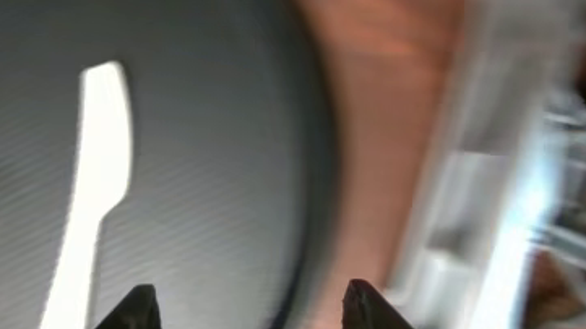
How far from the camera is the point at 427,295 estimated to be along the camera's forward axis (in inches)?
8.43

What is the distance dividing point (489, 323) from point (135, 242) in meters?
0.18

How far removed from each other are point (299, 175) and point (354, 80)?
0.06m

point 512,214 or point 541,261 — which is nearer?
point 512,214

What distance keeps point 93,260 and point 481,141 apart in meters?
0.20

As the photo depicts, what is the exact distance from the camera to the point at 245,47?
0.27 m

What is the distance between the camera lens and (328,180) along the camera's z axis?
0.880 ft

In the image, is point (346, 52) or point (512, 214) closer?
point (512, 214)

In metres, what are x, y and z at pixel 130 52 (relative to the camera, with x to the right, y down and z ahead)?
(-0.087, -0.060, 0.272)

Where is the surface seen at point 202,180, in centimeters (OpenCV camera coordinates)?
(-4.8, 0.8, 27.4)

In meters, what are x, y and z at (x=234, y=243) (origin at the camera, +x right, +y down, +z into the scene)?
(-0.031, 0.041, 0.275)

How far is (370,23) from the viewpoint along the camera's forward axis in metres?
0.27

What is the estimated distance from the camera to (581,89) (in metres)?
0.26

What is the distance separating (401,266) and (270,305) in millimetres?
70

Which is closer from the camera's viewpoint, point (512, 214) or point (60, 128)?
point (512, 214)

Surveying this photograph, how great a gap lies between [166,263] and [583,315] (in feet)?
0.67

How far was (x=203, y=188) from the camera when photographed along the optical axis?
0.28 meters

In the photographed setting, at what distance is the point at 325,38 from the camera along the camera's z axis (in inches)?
10.61

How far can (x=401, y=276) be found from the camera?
0.894ft

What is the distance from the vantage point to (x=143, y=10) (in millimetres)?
270

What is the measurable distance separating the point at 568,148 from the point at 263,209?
0.15 m
